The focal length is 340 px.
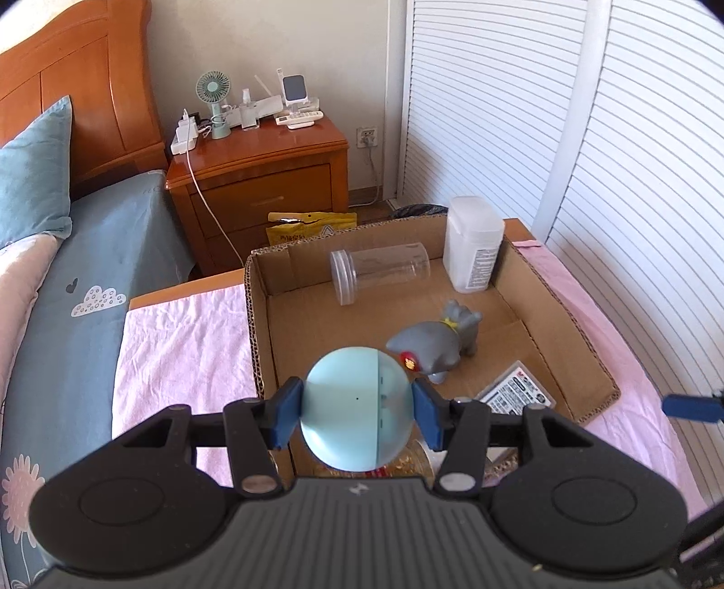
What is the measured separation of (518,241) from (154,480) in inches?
18.54

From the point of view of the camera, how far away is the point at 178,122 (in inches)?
34.15

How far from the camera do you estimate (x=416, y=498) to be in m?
0.055

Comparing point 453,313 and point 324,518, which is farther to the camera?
point 453,313

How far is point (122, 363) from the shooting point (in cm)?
30.2

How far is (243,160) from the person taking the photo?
732 millimetres

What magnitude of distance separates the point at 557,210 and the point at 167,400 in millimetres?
706

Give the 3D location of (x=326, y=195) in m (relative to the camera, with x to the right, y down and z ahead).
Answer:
(-0.090, -0.303, 0.904)

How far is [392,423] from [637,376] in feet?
1.098

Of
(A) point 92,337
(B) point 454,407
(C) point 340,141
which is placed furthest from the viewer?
(C) point 340,141

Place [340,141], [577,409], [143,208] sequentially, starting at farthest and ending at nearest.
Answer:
[340,141] → [143,208] → [577,409]

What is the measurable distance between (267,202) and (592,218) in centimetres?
76.4

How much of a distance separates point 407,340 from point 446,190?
0.917 metres

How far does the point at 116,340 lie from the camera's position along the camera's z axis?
428mm

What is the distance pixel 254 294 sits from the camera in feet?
0.916

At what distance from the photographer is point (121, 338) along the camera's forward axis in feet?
1.423

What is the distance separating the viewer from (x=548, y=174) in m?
0.598

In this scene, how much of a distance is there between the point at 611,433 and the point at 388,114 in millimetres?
1246

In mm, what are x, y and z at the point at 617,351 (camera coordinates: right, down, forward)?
(294, 53, 296)

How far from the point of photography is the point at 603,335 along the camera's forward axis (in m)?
0.310

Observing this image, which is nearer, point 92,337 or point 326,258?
point 326,258

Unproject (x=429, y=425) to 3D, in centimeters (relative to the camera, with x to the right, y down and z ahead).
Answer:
(2.5, 4.3, 11.2)
